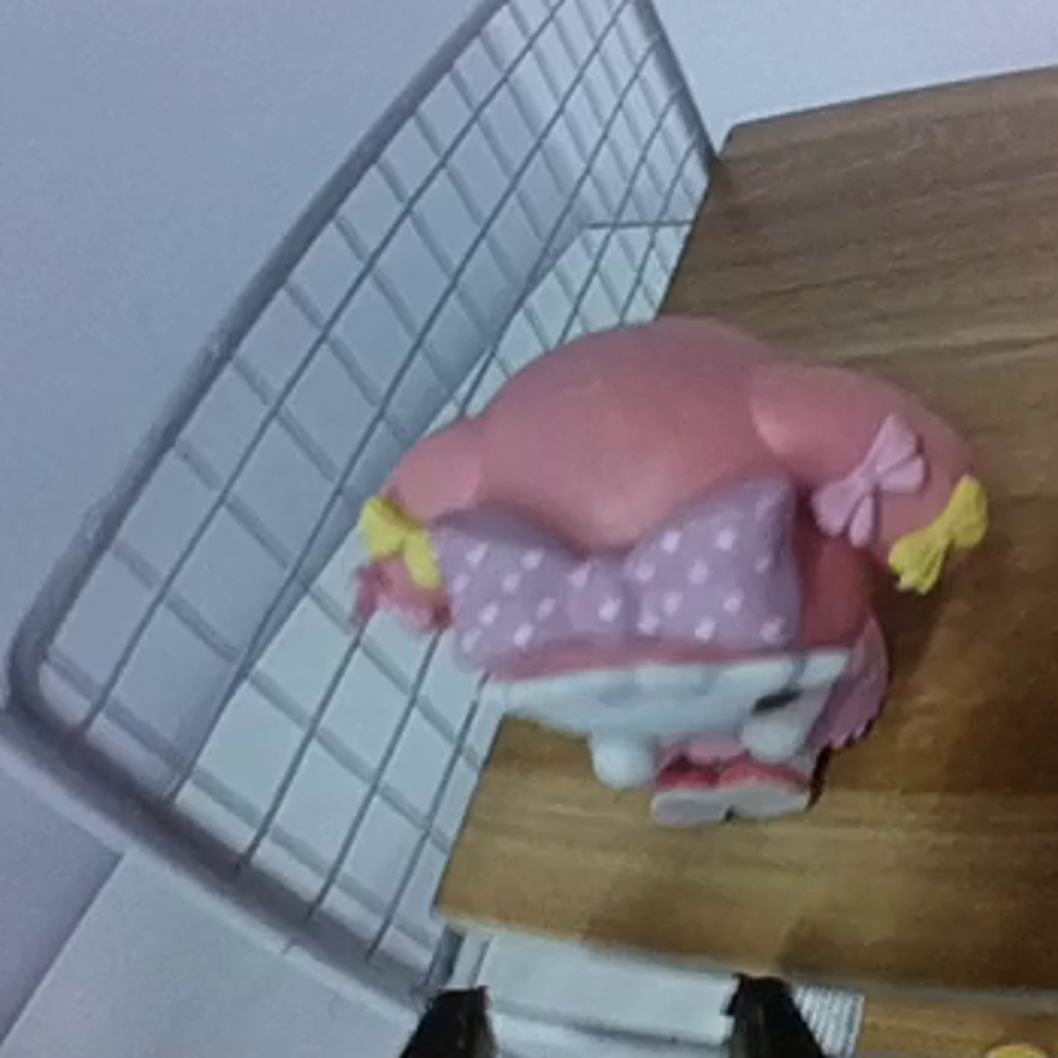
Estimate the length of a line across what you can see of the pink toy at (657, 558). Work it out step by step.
Physical size: about 3.8 cm
Endpoints: (544, 722), (793, 365)
Size in pixels = sqrt((793 - 544)^2 + (722 - 365)^2) = 435 px
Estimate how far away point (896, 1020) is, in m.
0.301
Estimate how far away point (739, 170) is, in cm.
22.1
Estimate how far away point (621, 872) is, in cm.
12.0
